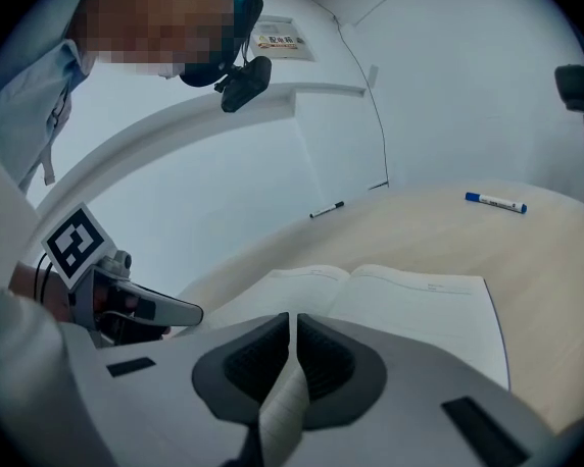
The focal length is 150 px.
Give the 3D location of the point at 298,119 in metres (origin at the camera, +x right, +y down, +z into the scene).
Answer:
(0.043, -0.773, 0.917)

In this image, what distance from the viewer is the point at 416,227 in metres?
0.231

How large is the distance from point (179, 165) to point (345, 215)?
2.867 feet

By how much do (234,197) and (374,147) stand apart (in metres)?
1.134

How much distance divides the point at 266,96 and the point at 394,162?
3.490 ft

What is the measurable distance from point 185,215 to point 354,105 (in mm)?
1450

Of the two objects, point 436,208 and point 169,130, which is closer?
point 436,208

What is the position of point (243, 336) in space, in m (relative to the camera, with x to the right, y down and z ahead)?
(-0.025, 0.054, 0.070)

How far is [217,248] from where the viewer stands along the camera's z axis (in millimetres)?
845

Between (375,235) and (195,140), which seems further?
(195,140)

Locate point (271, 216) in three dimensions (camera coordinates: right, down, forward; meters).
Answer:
(-0.130, -0.105, 0.954)

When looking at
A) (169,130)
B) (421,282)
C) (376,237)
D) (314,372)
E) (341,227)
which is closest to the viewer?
(314,372)

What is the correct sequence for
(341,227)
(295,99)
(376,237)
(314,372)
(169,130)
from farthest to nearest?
(295,99), (169,130), (341,227), (376,237), (314,372)

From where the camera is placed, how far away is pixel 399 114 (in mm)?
838

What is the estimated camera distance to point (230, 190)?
0.833 meters

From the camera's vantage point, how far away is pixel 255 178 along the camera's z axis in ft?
2.903

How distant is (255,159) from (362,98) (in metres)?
1.094

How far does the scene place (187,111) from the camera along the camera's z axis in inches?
24.25

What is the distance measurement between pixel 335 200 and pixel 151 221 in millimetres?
1170

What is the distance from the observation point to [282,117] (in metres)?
0.892

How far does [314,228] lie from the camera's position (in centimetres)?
43.8

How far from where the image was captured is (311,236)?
1.277 feet

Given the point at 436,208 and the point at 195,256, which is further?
the point at 195,256
